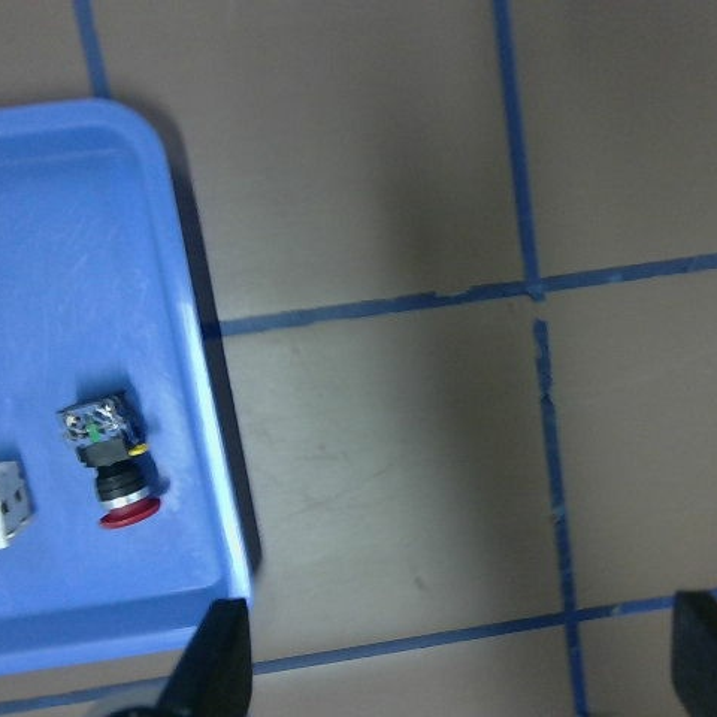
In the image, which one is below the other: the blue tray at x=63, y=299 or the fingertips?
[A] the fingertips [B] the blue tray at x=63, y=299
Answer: [A]
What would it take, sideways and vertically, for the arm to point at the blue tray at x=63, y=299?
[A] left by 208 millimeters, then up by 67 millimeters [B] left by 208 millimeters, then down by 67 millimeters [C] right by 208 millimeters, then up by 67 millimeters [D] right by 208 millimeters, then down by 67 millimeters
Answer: [A]
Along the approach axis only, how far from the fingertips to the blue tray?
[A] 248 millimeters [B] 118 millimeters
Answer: [A]
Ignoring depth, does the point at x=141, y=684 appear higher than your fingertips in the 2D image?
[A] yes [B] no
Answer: [B]
